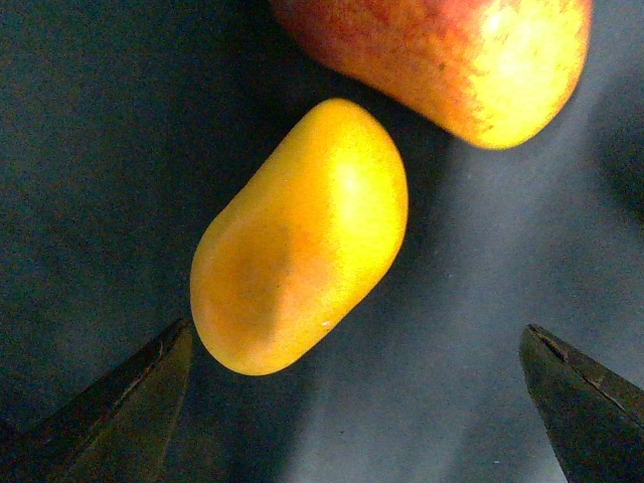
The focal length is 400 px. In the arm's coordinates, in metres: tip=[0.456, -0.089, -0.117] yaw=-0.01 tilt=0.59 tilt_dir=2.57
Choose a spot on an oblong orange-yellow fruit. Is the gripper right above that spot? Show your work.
Oblong orange-yellow fruit: pixel (300, 246)
Spot straight below the gripper: (435, 263)
Error right in the picture: about -0.030 m
Error up in the picture: about 0.015 m
Picture right, in the arm's axes = (cos(yaw), sin(yaw)) = (cos(-0.01), sin(-0.01)) = (1.000, -0.010)
Picture up, in the arm's axes = (-sin(yaw), cos(yaw)) = (0.010, 1.000)
Move = error right * picture right + error up * picture up = -0.030 * (1.000, -0.010) + 0.015 * (0.010, 1.000) = (-0.030, 0.015) m
Goal = tip + move = (0.456, -0.089) + (-0.030, 0.015) = (0.426, -0.074) m
Distance to move = sqrt((-0.030)^2 + 0.015^2) = 0.034 m
Lined up (within 0.02 m)? 0.034 >= 0.02, so no
